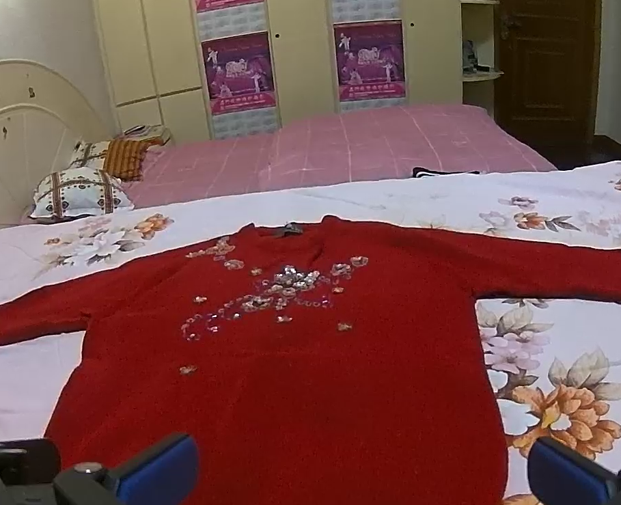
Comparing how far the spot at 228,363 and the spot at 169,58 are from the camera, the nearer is the spot at 228,363.
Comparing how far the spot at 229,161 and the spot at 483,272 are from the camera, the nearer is the spot at 483,272.
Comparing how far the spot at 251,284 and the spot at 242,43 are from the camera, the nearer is the spot at 251,284.
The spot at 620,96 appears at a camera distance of three hundred seven centimetres.
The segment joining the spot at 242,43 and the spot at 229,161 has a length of one hundred three centimetres.
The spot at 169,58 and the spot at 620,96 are three hundred four centimetres apart.
